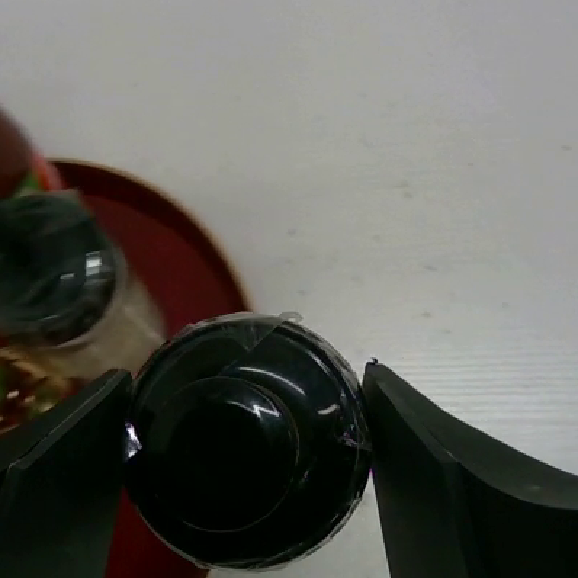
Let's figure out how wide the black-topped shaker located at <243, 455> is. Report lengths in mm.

About 52 mm, judging by the image.

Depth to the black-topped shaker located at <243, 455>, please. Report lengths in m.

That's 0.110 m.

